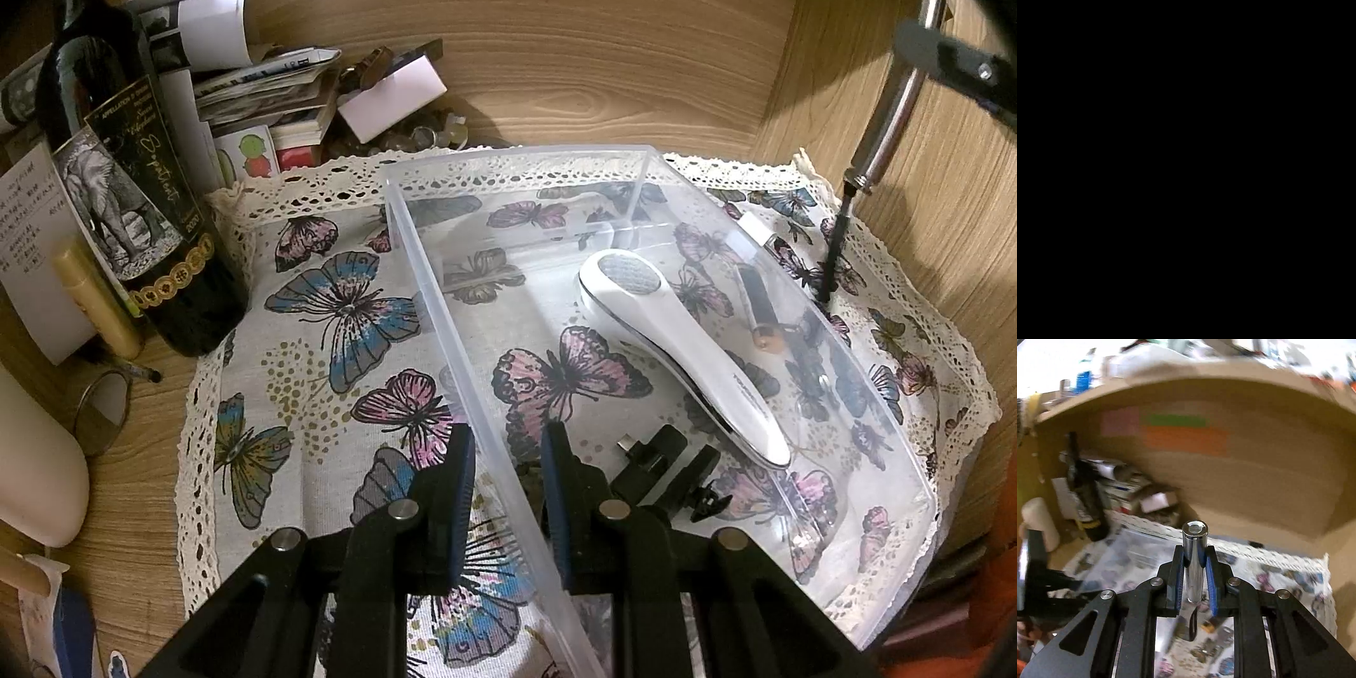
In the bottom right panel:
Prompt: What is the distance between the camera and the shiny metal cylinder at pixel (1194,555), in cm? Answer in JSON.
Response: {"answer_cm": 10}

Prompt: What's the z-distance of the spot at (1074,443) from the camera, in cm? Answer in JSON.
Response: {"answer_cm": 28}

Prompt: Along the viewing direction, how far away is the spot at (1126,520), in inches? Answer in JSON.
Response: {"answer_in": 16}

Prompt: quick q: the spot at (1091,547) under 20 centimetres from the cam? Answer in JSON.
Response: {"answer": false}

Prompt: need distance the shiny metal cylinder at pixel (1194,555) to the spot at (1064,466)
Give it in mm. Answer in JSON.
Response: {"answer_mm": 506}

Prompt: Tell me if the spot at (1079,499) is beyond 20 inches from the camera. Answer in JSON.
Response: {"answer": false}

